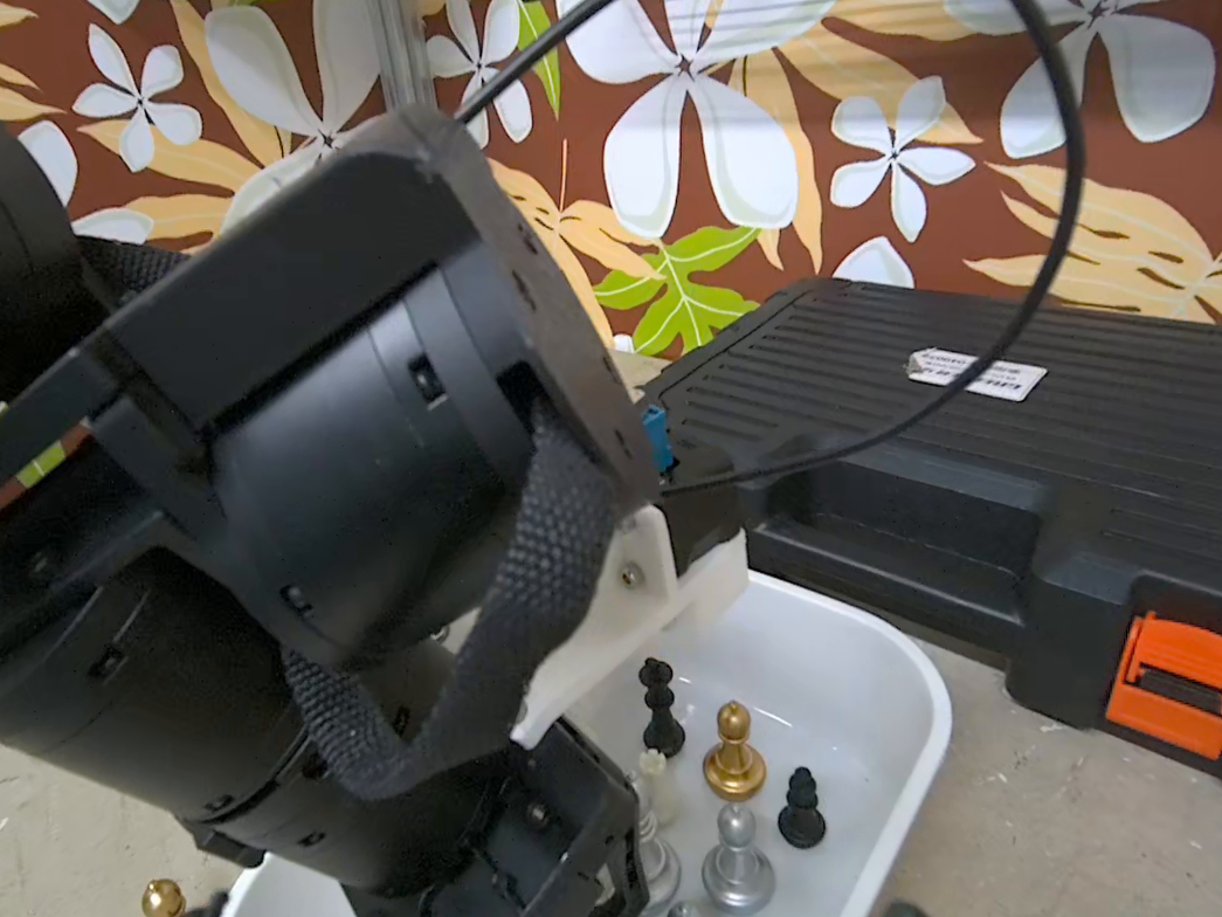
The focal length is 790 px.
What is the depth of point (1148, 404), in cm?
38.6
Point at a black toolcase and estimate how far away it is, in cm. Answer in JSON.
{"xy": [1206, 530], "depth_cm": 30.4}
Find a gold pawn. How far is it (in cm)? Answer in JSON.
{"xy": [730, 770], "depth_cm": 32.2}
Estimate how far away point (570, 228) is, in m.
0.770
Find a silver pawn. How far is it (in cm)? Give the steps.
Location: (738, 871)
Opposite edges: (717, 819), (750, 913)
Span in the image = sqrt((750 - 717)^2 + (913 - 819)^2) = 100 px
Real span: about 3.6 cm
Distance from the camera = focal length * real span / span in the image = 790 * 3.6 / 100 = 28.4 cm
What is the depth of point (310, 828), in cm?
16.0
